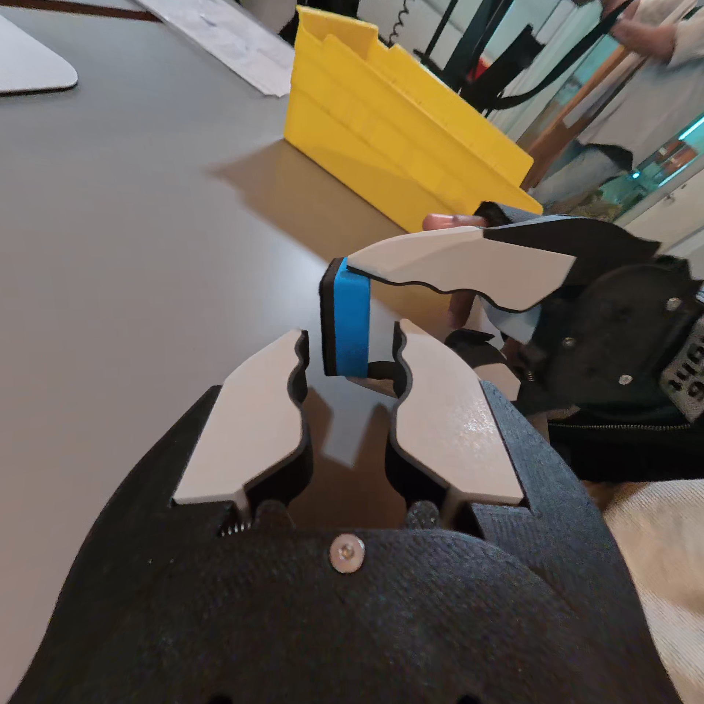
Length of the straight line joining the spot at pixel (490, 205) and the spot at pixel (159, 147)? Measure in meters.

0.255 meters

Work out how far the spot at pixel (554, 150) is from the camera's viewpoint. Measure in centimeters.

210.2 centimeters

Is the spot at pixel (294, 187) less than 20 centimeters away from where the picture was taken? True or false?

False

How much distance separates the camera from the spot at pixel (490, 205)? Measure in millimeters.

148 millimeters

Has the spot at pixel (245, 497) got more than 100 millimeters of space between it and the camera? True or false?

False

